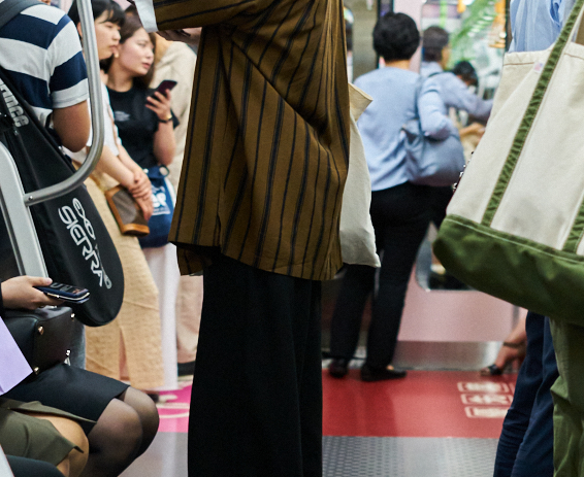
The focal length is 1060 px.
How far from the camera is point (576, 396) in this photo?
1542 millimetres

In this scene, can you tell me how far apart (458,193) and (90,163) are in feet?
3.76

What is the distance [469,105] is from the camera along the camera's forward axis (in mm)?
5777

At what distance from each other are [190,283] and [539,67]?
382 cm

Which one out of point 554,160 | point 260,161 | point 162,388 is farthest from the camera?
point 162,388

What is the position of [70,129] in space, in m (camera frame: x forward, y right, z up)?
(2.68, -0.57, 0.28)

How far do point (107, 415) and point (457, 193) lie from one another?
1.15 meters

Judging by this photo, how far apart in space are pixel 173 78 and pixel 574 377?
361 cm

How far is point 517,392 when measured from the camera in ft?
7.72

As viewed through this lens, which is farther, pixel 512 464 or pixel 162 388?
pixel 162 388

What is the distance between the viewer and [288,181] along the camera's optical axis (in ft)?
6.68

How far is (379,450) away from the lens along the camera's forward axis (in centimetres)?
381

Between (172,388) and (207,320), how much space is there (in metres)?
2.46

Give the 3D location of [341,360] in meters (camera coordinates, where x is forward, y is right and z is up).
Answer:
(5.14, 0.23, -0.58)

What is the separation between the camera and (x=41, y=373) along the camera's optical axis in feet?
7.62

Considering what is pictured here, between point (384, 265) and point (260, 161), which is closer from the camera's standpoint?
point (260, 161)

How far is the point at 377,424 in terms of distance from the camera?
420 cm

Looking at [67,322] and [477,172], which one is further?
[67,322]

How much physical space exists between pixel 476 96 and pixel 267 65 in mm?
4206

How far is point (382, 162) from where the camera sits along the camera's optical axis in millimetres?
5048

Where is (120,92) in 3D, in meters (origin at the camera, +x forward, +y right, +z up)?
(4.31, -0.71, 0.60)

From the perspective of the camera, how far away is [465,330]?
613 centimetres

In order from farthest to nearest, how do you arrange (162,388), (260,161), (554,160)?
(162,388) → (260,161) → (554,160)
